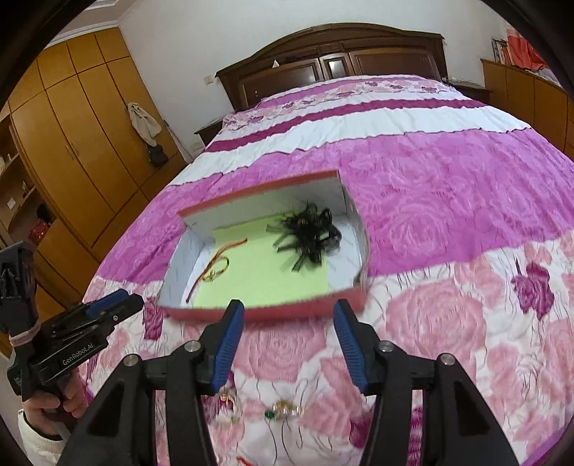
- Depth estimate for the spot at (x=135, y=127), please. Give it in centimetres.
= 151
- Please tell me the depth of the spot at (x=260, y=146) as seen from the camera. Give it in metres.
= 0.72
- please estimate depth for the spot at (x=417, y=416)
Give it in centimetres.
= 12
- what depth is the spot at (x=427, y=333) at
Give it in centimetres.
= 17
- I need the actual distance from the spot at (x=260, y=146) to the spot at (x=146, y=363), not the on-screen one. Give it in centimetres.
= 77
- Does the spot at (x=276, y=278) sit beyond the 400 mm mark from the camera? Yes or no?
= No.
